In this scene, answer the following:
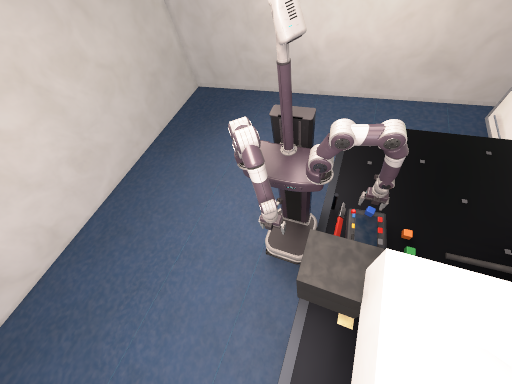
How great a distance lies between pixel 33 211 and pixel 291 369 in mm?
2747

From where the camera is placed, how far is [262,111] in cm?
331.4

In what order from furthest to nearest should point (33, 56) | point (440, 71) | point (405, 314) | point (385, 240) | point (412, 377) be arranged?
point (440, 71)
point (33, 56)
point (385, 240)
point (405, 314)
point (412, 377)

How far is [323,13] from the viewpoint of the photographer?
8.173 feet

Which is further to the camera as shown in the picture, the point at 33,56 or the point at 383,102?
the point at 383,102

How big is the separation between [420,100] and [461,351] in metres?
3.369

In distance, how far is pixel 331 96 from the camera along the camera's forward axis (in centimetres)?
323.7

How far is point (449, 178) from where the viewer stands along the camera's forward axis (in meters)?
1.303

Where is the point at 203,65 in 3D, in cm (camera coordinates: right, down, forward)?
(-87.3, -210.3, 363.1)

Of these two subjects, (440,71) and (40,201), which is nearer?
(40,201)

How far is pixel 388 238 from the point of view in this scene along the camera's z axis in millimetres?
1172

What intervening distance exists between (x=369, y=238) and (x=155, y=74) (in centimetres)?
344.5

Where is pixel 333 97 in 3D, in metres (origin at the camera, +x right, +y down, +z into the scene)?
(1.142, -1.392, 3.217)

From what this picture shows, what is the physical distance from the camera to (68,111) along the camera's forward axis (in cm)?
227.5

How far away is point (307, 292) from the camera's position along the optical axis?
0.869m

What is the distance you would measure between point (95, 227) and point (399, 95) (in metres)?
4.217

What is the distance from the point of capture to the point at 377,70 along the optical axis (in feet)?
9.072

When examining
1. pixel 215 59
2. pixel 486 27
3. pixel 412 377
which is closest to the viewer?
pixel 412 377

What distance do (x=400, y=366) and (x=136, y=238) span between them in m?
2.587

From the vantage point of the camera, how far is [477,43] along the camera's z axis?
2237 mm

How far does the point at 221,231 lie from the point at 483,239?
1.945 meters

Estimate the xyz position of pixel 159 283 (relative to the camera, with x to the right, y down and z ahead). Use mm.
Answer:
(-935, 887, 2116)

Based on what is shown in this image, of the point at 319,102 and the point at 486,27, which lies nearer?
the point at 486,27
